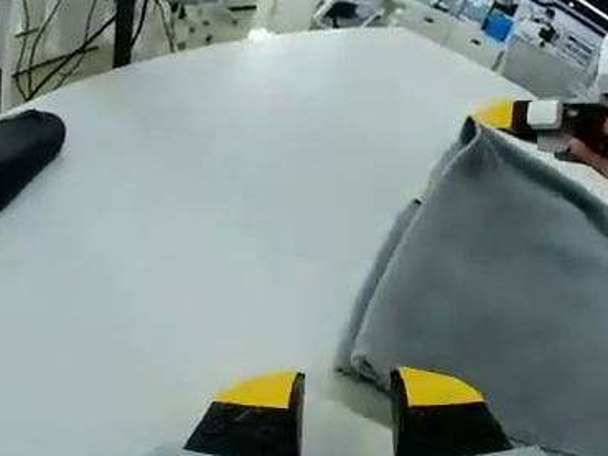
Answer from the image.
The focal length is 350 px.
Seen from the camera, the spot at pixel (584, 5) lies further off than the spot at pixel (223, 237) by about 3394 mm.
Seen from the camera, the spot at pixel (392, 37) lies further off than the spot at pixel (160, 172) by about 531 mm.
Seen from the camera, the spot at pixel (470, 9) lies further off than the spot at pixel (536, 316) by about 4156 mm.
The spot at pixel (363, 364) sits 143 mm from the camera.
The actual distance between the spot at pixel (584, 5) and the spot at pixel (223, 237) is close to 6936 mm.
